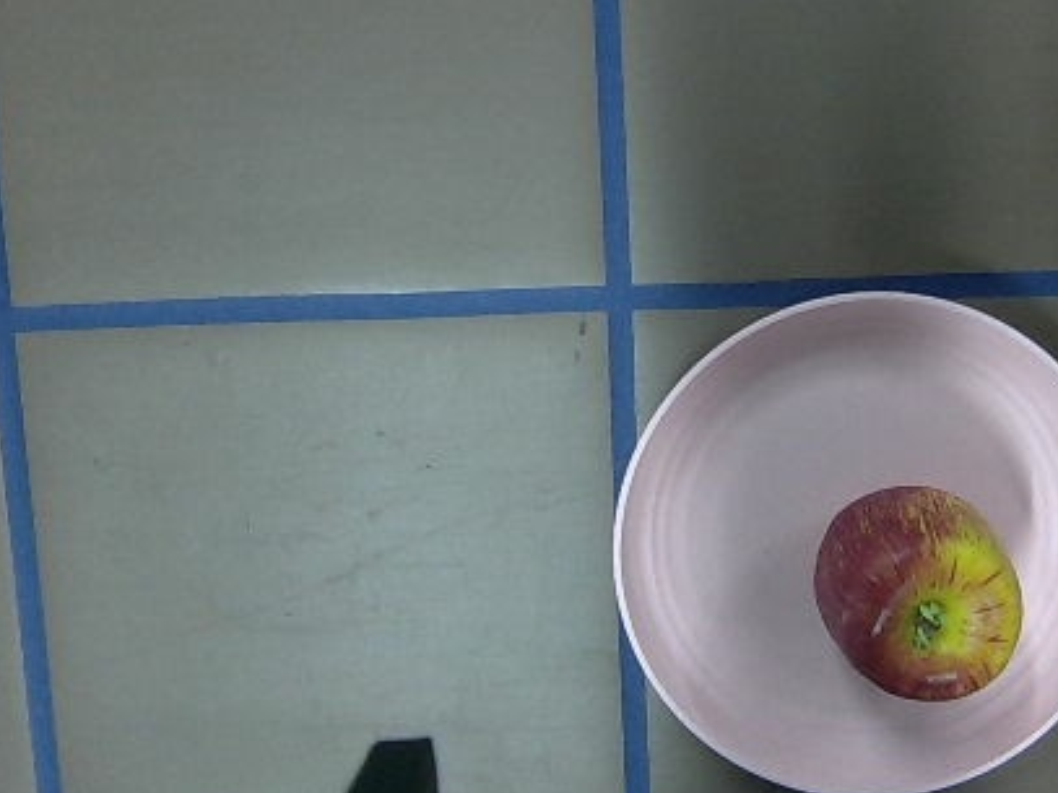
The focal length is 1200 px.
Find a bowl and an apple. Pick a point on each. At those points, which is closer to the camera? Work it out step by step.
Bowl: pixel (843, 396), depth ≈ 46.8 cm
Apple: pixel (913, 578), depth ≈ 40.9 cm
Depths: 40.9 < 46.8
Closer to the camera: apple
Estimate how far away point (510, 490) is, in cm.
47.6
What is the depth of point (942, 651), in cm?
41.3
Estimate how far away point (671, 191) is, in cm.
46.3
